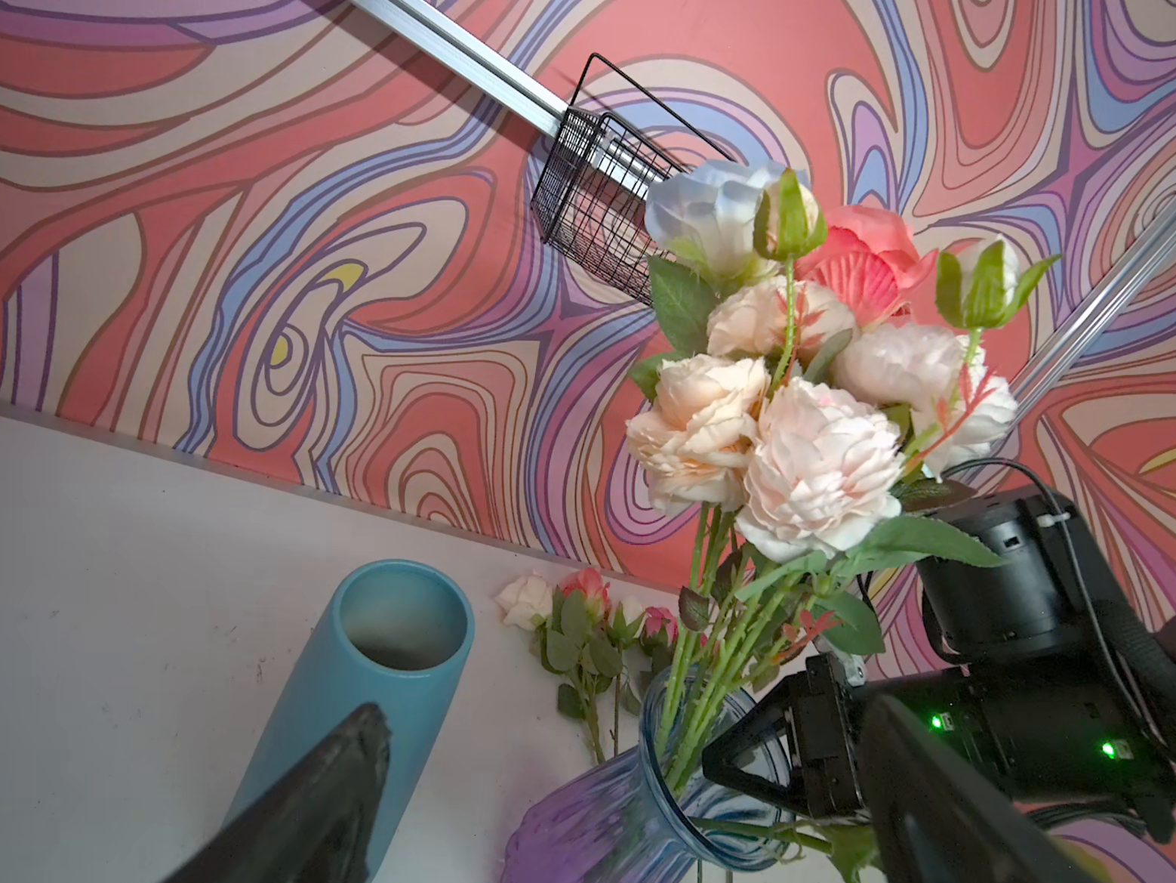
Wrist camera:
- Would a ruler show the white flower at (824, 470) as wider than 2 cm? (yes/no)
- Yes.
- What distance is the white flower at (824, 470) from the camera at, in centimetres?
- Approx. 19.3 cm.
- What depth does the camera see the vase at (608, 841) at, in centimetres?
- Approx. 29.6 cm.
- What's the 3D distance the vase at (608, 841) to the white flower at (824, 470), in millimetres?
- Approx. 248 mm.
